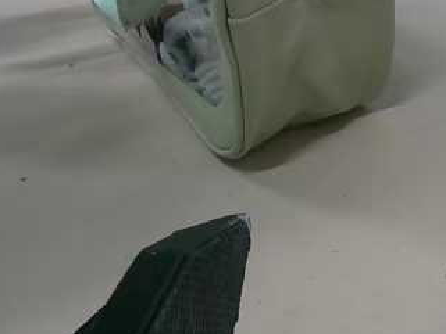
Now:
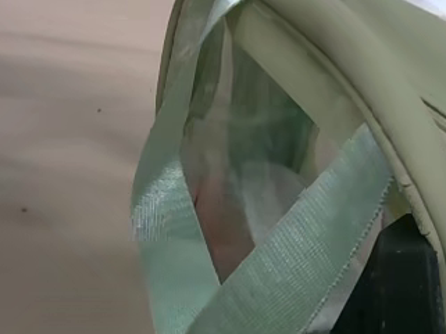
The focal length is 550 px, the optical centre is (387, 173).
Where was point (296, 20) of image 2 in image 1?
out of view
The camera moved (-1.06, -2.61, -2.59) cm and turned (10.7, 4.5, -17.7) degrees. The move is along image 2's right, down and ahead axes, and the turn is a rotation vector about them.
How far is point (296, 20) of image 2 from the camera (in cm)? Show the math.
Same point in image 1: out of view, so can't triangulate
Estimated depth ~ 12.9 cm
